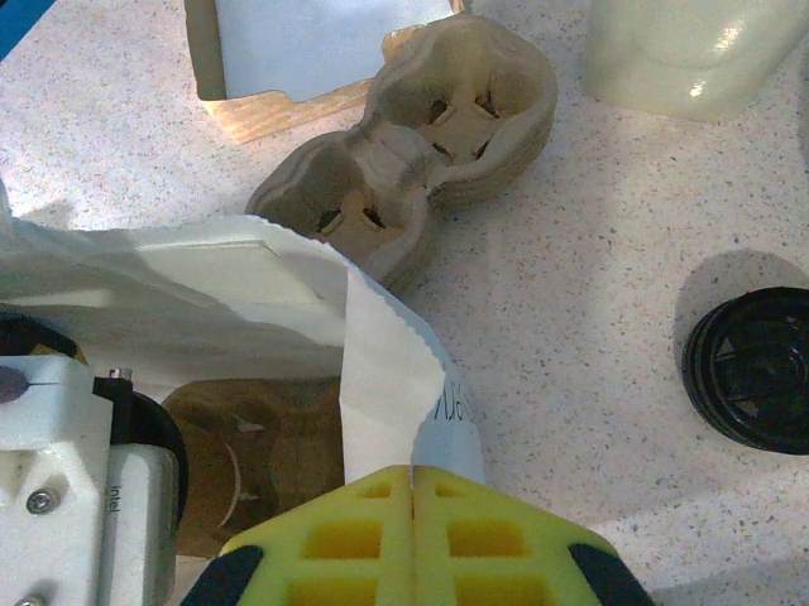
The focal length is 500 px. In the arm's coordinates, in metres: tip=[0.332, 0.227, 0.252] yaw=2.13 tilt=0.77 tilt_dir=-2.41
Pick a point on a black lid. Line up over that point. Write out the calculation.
Black lid: at (746, 359)
Going straight down, the gripper lands at: (473, 468)
Error right in the picture ≈ 0.160 m
Error up in the picture ≈ 0.059 m
Picture right, in the arm's axes = (cos(yaw), sin(yaw)) = (cos(2.13), sin(2.13)) = (-0.531, 0.848)
Picture up, in the arm's axes = (-sin(yaw), cos(yaw)) = (-0.848, -0.531)
Move = error right × picture right + error up × picture up = 0.160 × (-0.531, 0.848) + 0.059 × (-0.848, -0.531) = (-0.135, 0.104) m
Goal = tip + move = (0.332, 0.227) + (-0.135, 0.104) = (0.197, 0.331) m
Distance to move = √((-0.135)² + 0.104²) = 0.170 m
Lined up before the move (within 0.02 m)? 0.170 ≥ 0.02, so no
